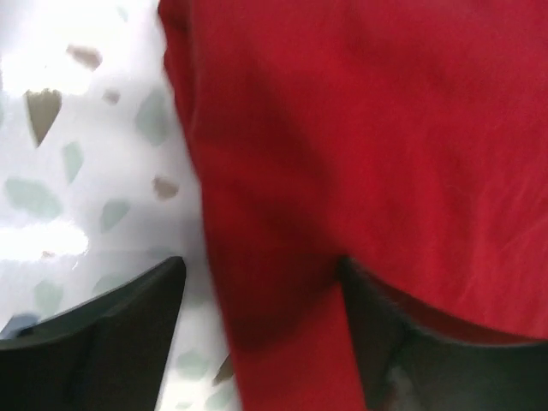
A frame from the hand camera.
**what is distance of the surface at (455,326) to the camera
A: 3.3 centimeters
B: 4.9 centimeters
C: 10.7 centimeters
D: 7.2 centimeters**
D

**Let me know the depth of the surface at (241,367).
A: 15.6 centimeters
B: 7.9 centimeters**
A

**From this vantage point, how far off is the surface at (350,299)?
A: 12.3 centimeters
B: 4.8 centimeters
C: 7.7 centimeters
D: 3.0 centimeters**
A

